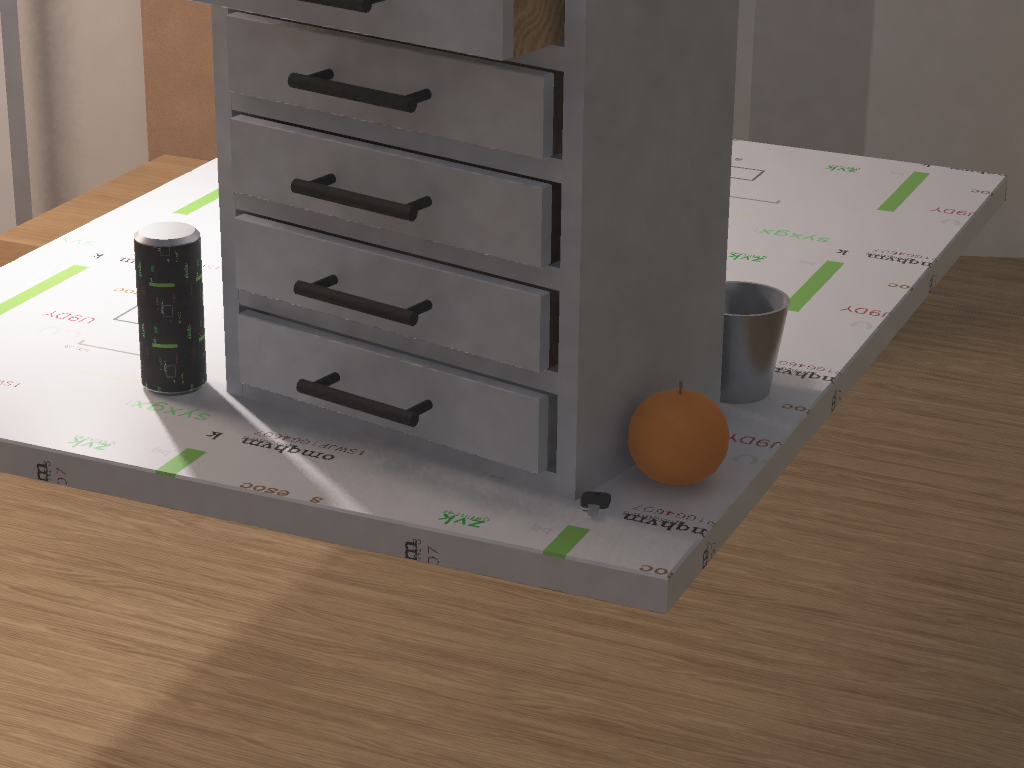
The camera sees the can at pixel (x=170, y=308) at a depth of 1.84 m.
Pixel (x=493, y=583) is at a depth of 2.97 m.
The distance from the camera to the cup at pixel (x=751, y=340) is 1.84 m.
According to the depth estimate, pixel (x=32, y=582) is 2.96 m from the camera.
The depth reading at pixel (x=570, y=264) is 1.63 m.
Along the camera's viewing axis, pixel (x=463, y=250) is 1.69 m out.
